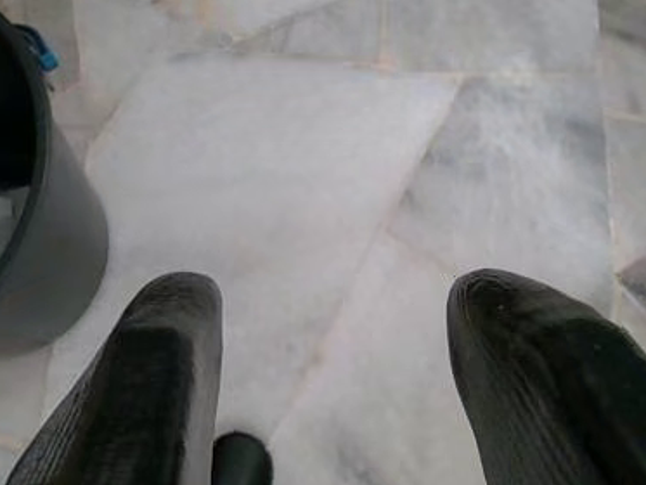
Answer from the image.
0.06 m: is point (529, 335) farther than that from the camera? yes
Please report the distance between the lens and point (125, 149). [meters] about 0.706 m
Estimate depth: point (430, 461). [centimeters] about 67.7 cm
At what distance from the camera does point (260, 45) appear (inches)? about 28.9 in
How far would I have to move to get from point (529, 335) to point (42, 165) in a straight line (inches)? about 15.7 in
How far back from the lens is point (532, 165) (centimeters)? about 73.7 cm
